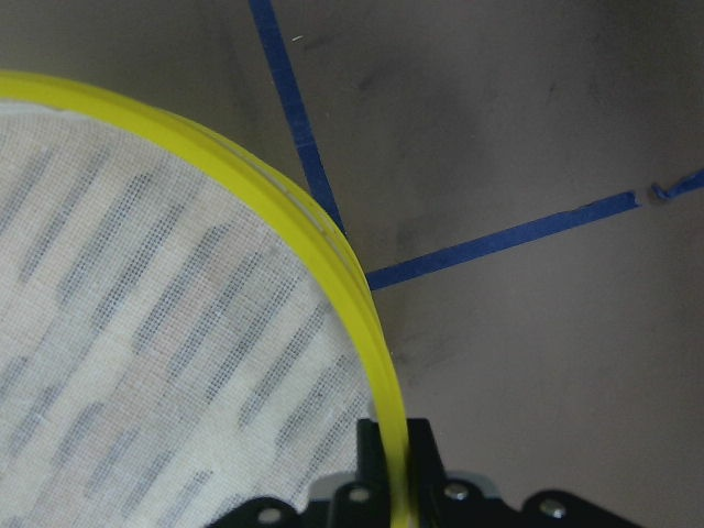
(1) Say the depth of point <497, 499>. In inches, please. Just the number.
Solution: 4.4
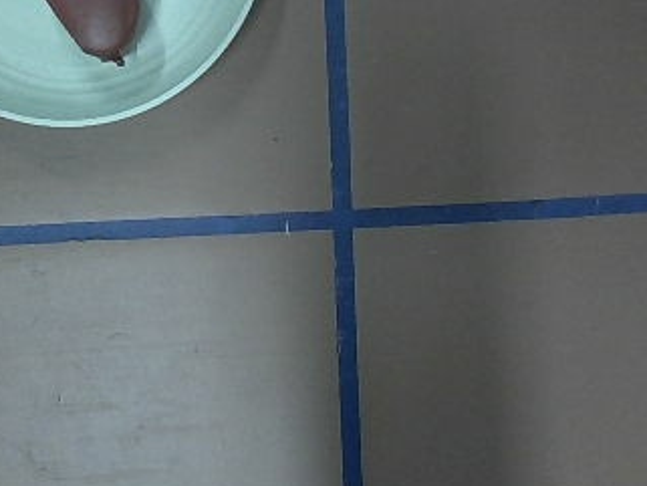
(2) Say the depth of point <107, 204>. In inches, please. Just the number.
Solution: 18.7
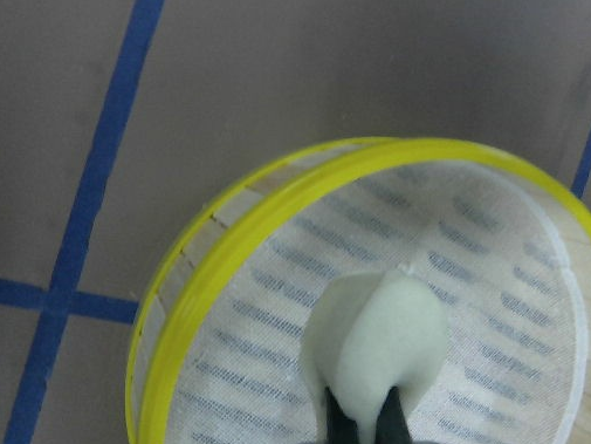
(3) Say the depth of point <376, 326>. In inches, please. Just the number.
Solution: 6.2
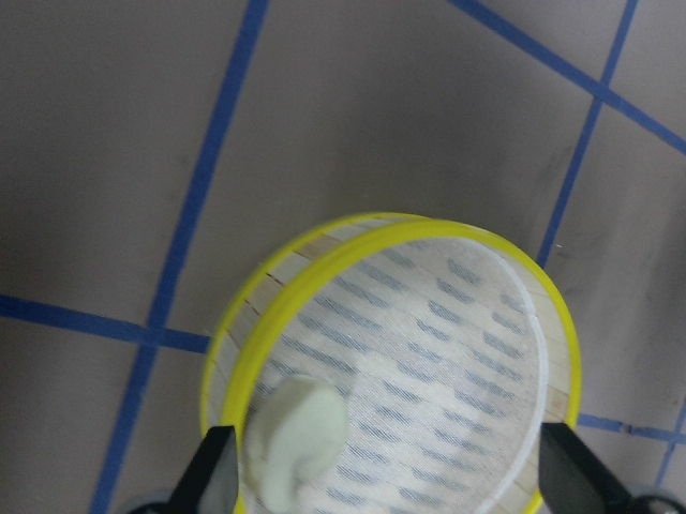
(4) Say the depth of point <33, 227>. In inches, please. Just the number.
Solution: 9.2
